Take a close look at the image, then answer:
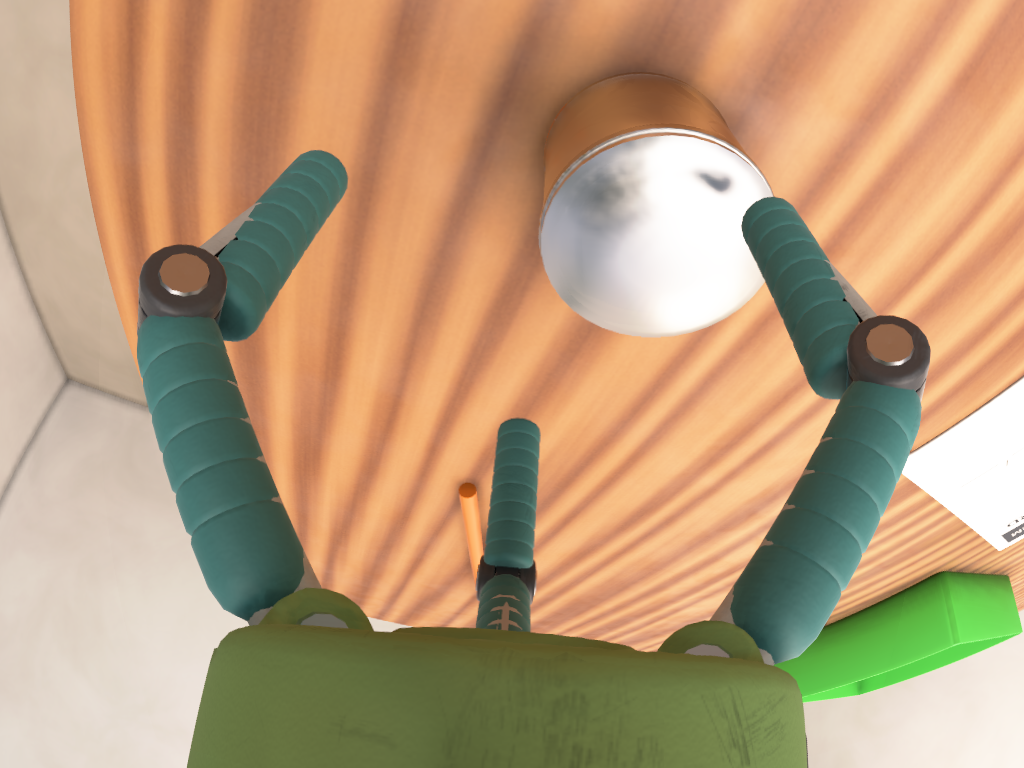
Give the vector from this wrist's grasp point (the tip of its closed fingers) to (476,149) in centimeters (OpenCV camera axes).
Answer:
(-1.8, -5.8, 4.3)

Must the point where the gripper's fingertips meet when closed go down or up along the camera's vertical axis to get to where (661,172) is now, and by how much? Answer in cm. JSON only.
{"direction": "up", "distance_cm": 2.6}

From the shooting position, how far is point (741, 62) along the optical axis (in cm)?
13.6

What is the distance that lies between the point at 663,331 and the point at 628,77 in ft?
0.267

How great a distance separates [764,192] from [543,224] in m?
0.058

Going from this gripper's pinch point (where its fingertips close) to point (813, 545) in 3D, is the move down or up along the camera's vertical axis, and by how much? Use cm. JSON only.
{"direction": "down", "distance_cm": 4.4}

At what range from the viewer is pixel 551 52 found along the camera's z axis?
0.142 meters

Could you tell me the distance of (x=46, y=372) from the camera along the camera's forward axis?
4.808 feet

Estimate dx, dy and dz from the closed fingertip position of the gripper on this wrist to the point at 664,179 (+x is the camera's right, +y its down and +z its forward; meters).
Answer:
(0.030, -0.025, -0.012)

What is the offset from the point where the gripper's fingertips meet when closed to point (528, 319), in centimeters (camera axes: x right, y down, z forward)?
(0.1, -0.5, 10.3)

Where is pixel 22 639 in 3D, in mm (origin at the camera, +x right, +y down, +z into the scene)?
(-1593, 832, 1029)

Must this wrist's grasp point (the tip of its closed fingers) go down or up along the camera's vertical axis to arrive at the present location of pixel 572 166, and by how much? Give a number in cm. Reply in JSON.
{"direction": "up", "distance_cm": 3.0}

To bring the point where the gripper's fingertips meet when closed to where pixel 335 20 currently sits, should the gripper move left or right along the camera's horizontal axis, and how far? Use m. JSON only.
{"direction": "left", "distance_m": 0.063}

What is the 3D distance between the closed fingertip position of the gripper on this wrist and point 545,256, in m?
0.015

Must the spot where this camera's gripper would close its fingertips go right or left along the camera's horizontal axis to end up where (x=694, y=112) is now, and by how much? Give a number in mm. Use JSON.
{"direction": "right", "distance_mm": 43}

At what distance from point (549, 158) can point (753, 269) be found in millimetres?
69

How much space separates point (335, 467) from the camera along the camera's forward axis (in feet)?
1.137

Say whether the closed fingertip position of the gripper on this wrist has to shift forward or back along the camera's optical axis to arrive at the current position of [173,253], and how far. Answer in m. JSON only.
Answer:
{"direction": "back", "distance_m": 0.062}

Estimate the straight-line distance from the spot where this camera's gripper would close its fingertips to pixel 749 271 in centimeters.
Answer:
6.0

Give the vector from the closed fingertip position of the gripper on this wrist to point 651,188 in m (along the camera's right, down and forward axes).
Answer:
(0.028, -0.023, -0.010)
